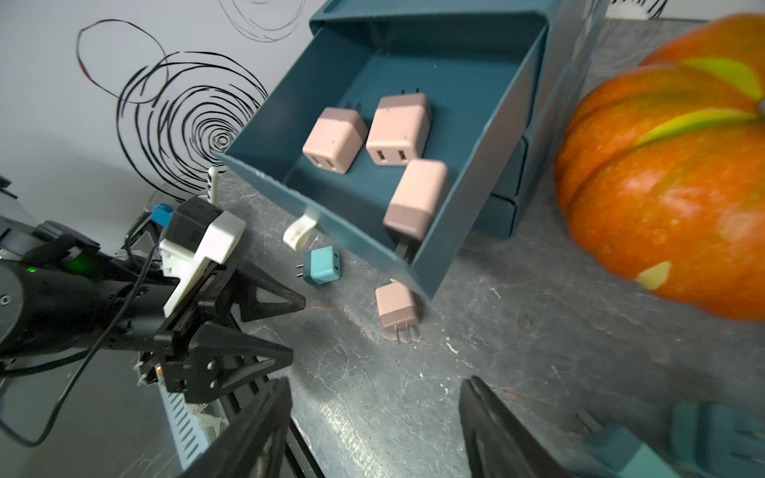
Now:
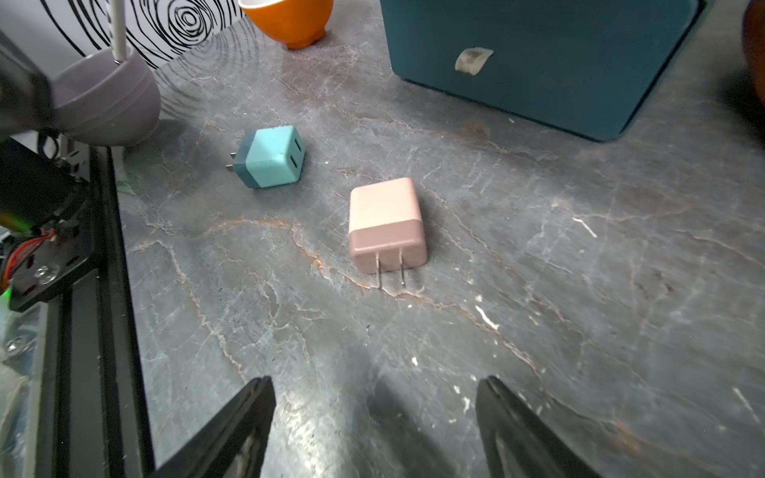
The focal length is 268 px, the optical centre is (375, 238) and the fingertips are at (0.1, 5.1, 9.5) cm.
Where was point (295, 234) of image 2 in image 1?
[346, 312]
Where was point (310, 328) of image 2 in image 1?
[367, 366]
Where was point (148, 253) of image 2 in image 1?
[260, 336]
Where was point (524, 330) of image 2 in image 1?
[469, 352]
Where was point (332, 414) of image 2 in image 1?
[387, 407]
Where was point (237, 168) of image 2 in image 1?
[306, 279]
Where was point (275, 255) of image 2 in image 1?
[338, 327]
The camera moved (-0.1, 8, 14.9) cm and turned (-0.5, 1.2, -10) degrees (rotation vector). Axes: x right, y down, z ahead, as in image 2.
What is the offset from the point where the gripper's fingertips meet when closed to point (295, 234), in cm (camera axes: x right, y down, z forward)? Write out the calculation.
Same point in image 1: (346, 312)
Lens distortion: small, but non-square pixels can throw off triangulation
Depth by eye: about 19.1 cm
Right of the camera = (x - centre x) * depth / focal length = (295 - 375) * 19.1 / 268 = -5.7 cm
Down from the camera = (y - centre y) * depth / focal length = (234 - 238) * 19.1 / 268 = -0.3 cm
Offset = (right, down, depth) - fingertips = (-5.7, -0.3, 19.1) - (0.1, 5.1, 9.5) = (-5.8, -5.4, 9.6) cm
Between the fingers? no
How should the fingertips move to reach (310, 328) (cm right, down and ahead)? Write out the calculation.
Same point in image 1: (367, 366)
Lens distortion: small, but non-square pixels can throw off triangulation
Depth by eye: about 15.3 cm
Right of the camera: about -3.7 cm
Down from the camera: about 4.8 cm
Offset = (right, down, depth) - fingertips = (-3.7, 4.8, 15.3) - (0.1, 5.1, 9.5) = (-3.8, -0.3, 5.8) cm
Between the fingers? no
